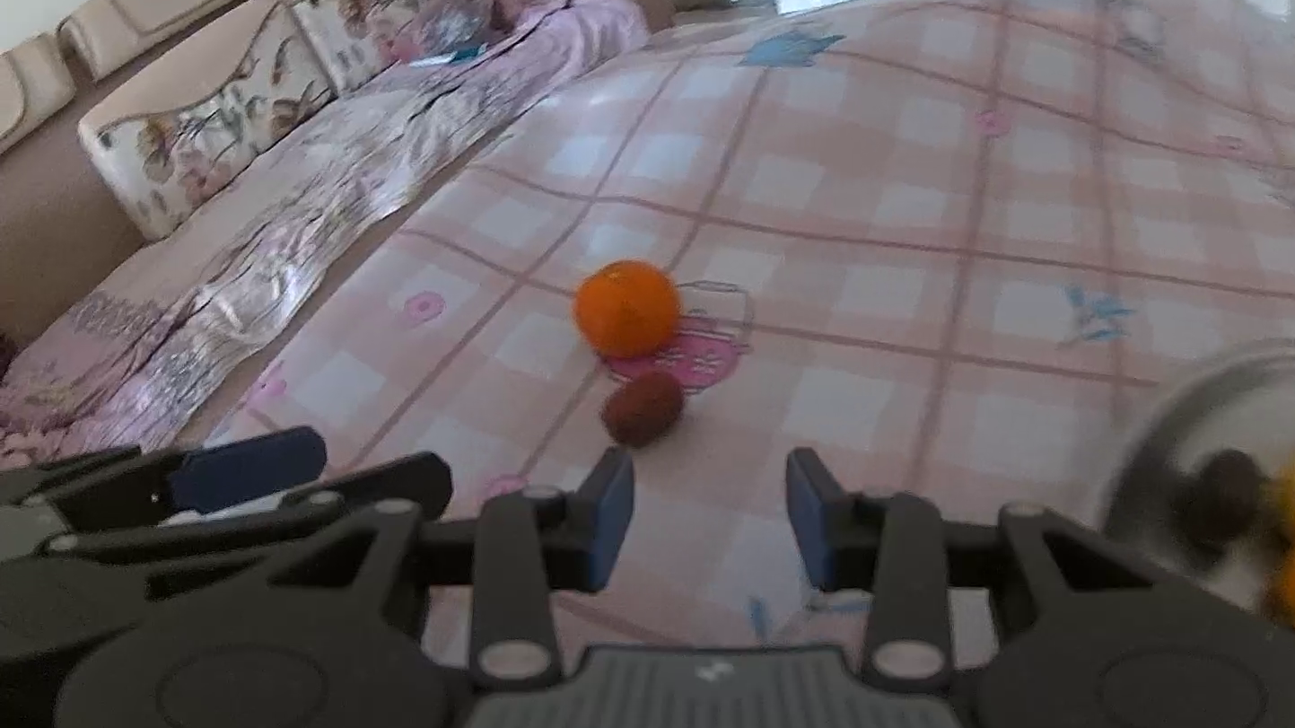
Q1. In camera depth, does carrying the tray at column 1264, row 400 to the bright orange at column 625, row 307 take it farther from the lens or closer to the lens?
A1. Farther

Q2. State which way the tray at column 1264, row 400 must move sideways for it to be horizontally centred in the photo.
A2. Left

Q3. The bright orange at column 625, row 307 is where the tray at column 1264, row 400 has to end up. Which way does it move, left or right?
A3. Left

